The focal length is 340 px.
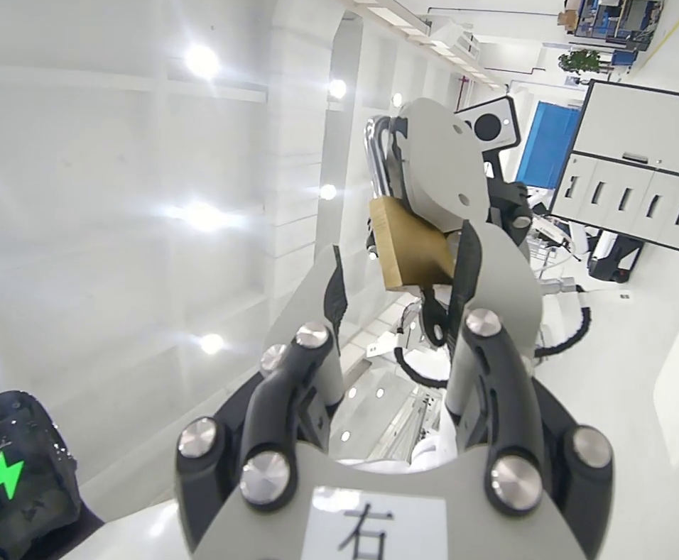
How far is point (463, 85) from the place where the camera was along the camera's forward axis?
5419 millimetres

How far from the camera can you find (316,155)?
345.9 centimetres

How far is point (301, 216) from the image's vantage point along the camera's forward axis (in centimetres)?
363.9

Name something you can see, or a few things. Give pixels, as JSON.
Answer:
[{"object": "white drawer cabinet", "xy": [660, 182]}]

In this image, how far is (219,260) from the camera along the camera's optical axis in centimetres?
316.0

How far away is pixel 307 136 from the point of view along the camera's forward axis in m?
3.277

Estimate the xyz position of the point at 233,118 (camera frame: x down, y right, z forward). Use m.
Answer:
(-1.334, -0.873, 2.724)

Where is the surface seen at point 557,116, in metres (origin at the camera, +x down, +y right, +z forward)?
(-0.741, 0.985, 1.355)

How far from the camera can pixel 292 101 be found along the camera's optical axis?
9.810ft

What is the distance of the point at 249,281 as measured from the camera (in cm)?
352.8

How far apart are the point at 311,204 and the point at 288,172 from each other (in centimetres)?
49.7

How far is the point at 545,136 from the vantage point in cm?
140.6
